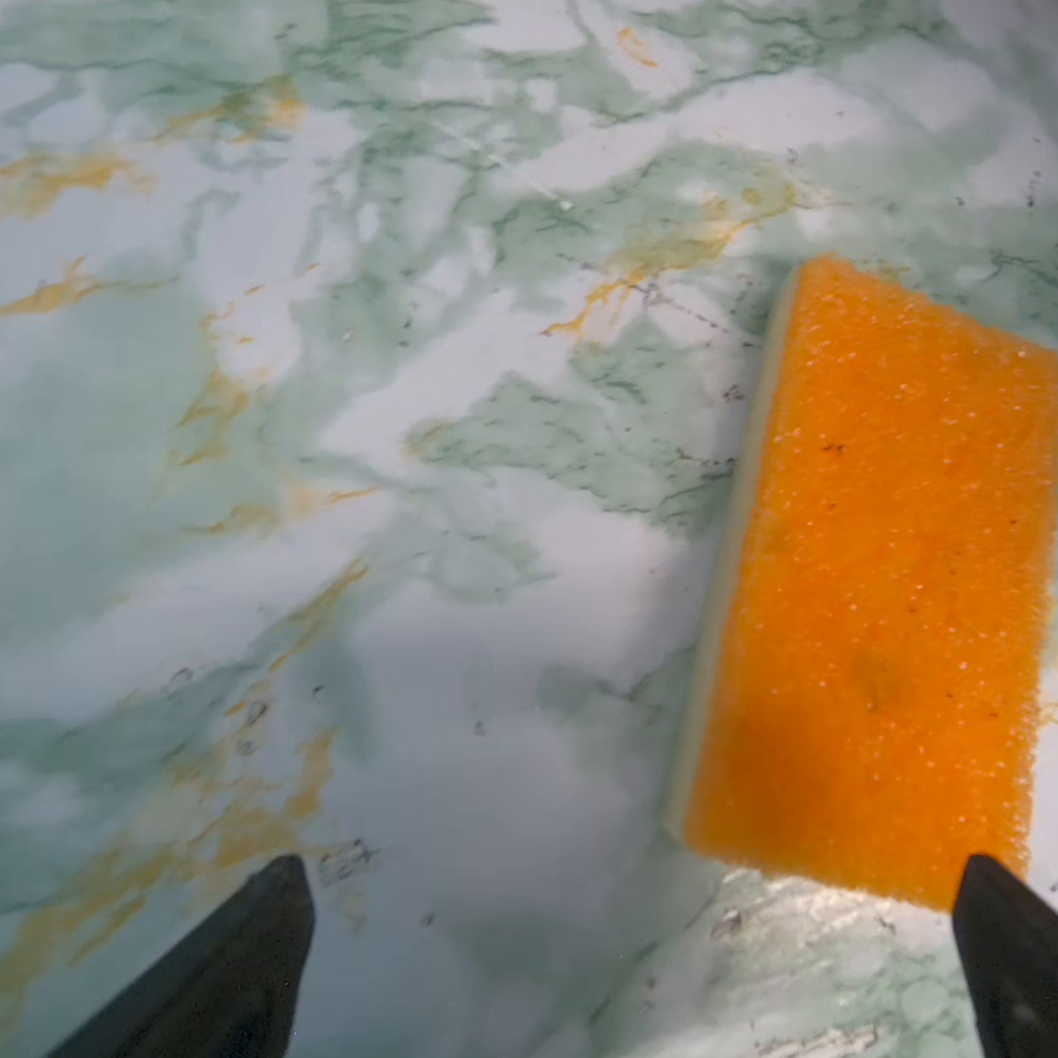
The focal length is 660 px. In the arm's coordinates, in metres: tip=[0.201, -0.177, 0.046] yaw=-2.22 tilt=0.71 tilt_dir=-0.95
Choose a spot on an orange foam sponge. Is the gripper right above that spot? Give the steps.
Orange foam sponge: pixel (867, 665)
Where the gripper would land: (575, 828)
Offset right in the image ~ 0.055 m
Offset up in the image ~ 0.030 m
Image right, in the arm's axes = (cos(yaw), sin(yaw)) = (cos(-2.22), sin(-2.22)) = (-0.605, -0.797)
Image up, in the arm's axes = (-sin(yaw), cos(yaw)) = (0.797, -0.605)
Move = offset right * image right + offset up * image up = 0.055 * (-0.605, -0.797) + 0.030 * (0.797, -0.605) = (-0.009, -0.062) m
New position = tip + move = (0.201, -0.177) + (-0.009, -0.062) = (0.192, -0.239) m
Length of the move = sqrt((-0.009)**2 + (-0.062)**2) = 0.063 m
Lined up (within 0.02 m)? 0.063 >= 0.02, so no
